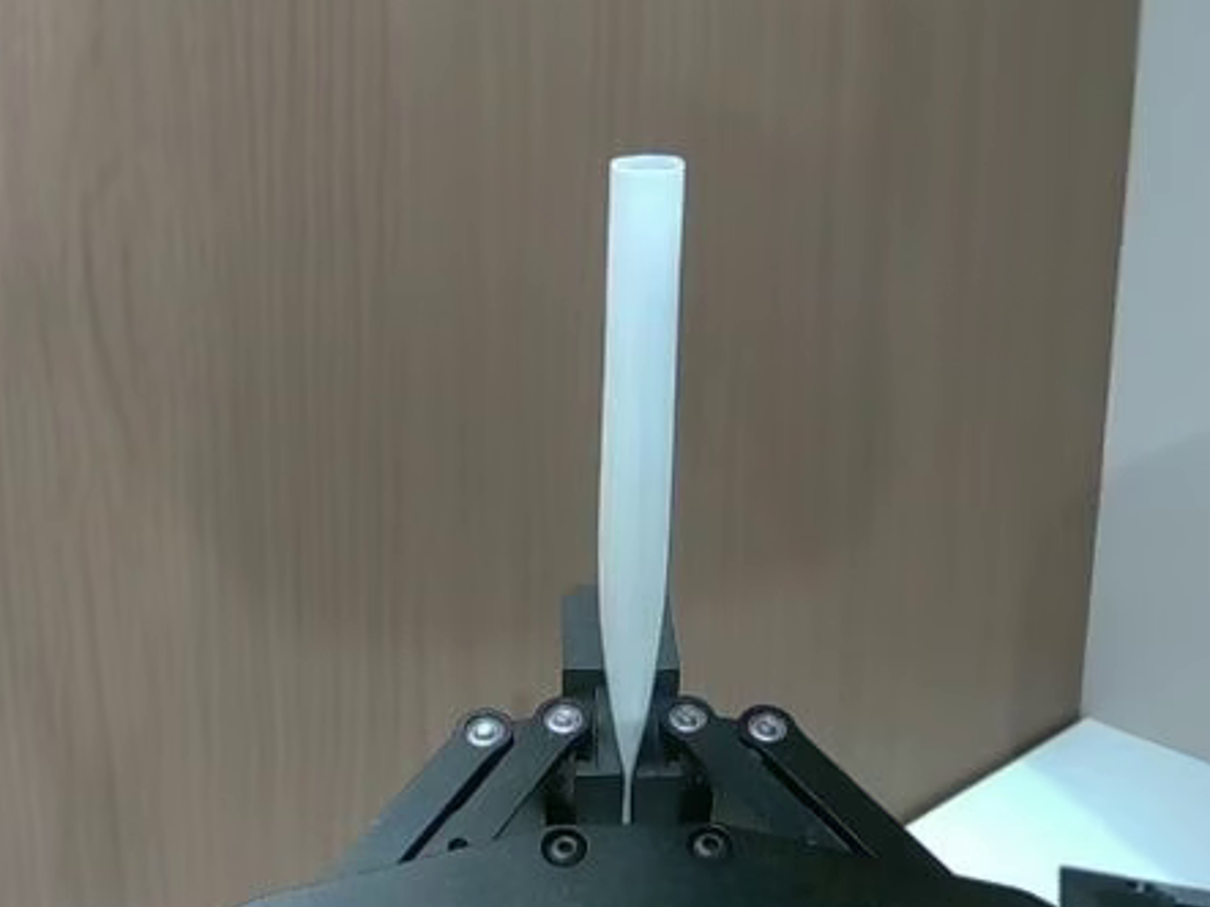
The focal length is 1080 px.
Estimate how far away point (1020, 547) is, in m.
0.725
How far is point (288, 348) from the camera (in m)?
0.368
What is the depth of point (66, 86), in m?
0.312
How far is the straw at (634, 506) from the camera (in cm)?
15.9
